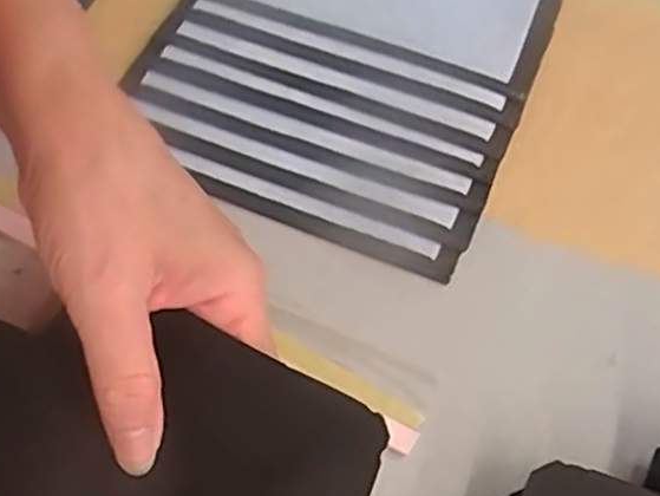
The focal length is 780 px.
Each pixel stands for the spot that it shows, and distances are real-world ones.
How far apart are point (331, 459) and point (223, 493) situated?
3.8 cm

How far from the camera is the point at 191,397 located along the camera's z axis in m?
0.25

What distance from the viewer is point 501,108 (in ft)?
1.23

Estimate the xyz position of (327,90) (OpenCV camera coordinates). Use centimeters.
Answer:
(-0.2, -7.2, 36.9)

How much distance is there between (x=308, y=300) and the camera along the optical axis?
313 mm

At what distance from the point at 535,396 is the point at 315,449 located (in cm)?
9.8

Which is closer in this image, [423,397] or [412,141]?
[423,397]

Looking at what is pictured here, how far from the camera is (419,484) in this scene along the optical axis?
0.28m

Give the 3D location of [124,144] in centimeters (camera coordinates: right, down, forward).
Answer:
(-6.4, -3.2, 24.2)

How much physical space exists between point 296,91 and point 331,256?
0.09m

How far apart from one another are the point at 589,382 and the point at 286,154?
15.6cm

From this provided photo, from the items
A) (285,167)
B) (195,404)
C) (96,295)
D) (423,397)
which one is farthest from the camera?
(285,167)

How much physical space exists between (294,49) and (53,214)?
181mm

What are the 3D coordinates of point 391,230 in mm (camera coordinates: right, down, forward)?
(25, -7, 335)

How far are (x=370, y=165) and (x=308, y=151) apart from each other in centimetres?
2.8

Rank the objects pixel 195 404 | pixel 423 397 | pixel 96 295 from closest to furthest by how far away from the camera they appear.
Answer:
pixel 96 295 → pixel 195 404 → pixel 423 397

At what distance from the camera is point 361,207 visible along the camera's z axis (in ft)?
1.11

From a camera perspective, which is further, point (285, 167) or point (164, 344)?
point (285, 167)

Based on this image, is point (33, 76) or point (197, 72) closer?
point (33, 76)

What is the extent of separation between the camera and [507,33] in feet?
1.32

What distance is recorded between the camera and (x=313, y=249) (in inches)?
12.76

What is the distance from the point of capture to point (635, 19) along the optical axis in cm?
43.6

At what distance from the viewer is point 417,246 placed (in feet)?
1.09
